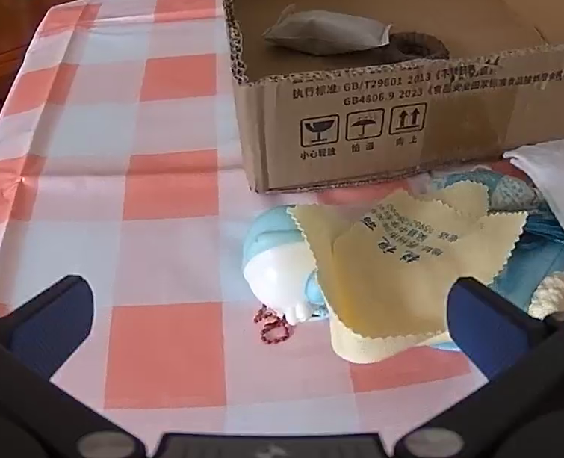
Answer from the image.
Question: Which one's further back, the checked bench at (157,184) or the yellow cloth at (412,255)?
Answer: The checked bench.

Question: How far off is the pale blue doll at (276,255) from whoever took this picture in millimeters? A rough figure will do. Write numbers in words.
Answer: Two hundred forty millimetres.

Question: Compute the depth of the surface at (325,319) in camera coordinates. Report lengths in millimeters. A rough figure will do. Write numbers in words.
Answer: Two hundred sixty-five millimetres.

